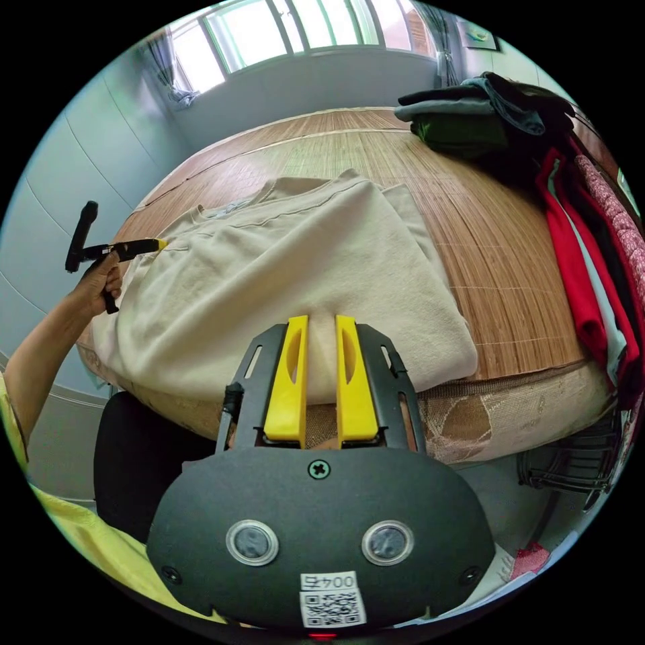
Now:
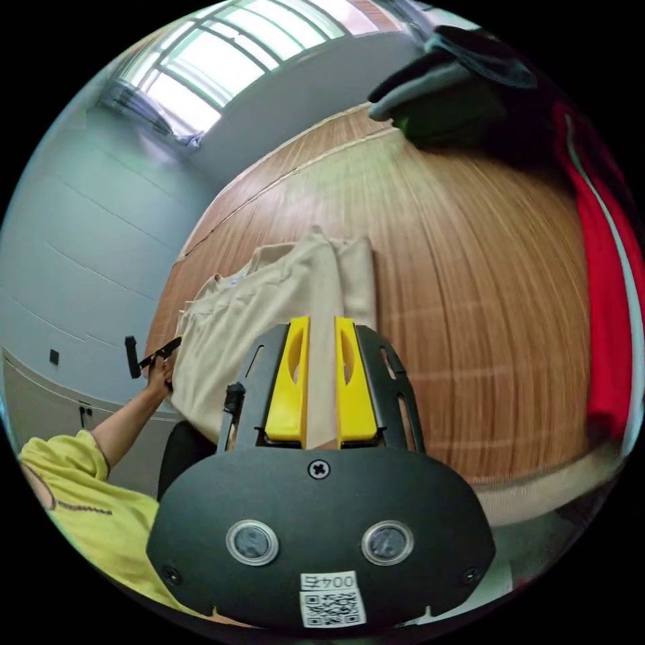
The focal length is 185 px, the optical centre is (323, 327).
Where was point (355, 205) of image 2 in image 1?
[380, 169]
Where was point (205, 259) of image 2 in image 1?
[177, 202]
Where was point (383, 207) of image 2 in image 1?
[409, 176]
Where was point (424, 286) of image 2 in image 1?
[457, 229]
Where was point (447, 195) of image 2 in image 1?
[460, 183]
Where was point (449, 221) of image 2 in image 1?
[464, 197]
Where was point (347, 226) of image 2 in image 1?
[375, 179]
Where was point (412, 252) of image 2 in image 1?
[442, 207]
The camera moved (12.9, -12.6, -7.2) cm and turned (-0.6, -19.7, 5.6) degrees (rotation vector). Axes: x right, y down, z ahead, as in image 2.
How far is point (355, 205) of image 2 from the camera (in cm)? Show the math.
Match in image 1: (380, 169)
Lens distortion: too large to triangulate
Estimated depth ≈ 33.2 cm
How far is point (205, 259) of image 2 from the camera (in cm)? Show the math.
Match in image 1: (177, 202)
Lens distortion: too large to triangulate
Estimated depth ≈ 71.7 cm
